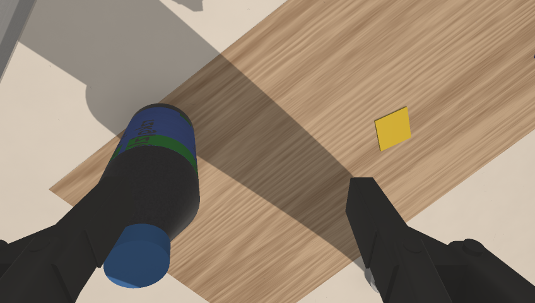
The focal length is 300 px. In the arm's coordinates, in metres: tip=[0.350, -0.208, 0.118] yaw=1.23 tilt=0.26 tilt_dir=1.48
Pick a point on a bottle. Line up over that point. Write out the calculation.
Bottle: pixel (154, 191)
Where the gripper would land: (204, 82)
Error right in the picture: about -0.040 m
Error up in the picture: about -0.032 m
Picture right, in the arm's axes = (cos(yaw), sin(yaw)) = (cos(1.23), sin(1.23)) = (0.334, 0.942)
Picture up, in the arm's axes = (-sin(yaw), cos(yaw)) = (-0.942, 0.334)
Move = error right * picture right + error up * picture up = -0.040 * (0.334, 0.942) + (-0.032) * (-0.942, 0.334) = (0.017, -0.048) m
Goal = tip + move = (0.350, -0.208) + (0.017, -0.048) = (0.367, -0.256) m
Distance to move = sqrt(0.017^2 + (-0.048)^2) = 0.051 m
Lined up before the move (within 0.02 m)? 0.051 >= 0.02, so no
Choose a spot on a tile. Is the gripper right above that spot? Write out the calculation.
Tile: pixel (393, 129)
Where the gripper would land: (204, 82)
Error right in the picture: about 0.231 m
Error up in the picture: about -0.068 m
Picture right, in the arm's axes = (cos(yaw), sin(yaw)) = (cos(1.23), sin(1.23)) = (0.334, 0.942)
Picture up, in the arm's axes = (-sin(yaw), cos(yaw)) = (-0.942, 0.334)
Move = error right * picture right + error up * picture up = 0.231 * (0.334, 0.942) + (-0.068) * (-0.942, 0.334) = (0.141, 0.195) m
Goal = tip + move = (0.350, -0.208) + (0.141, 0.195) = (0.491, -0.013) m
Distance to move = sqrt(0.141^2 + 0.195^2) = 0.241 m
Lined up (within 0.02 m)? 0.241 >= 0.02, so no
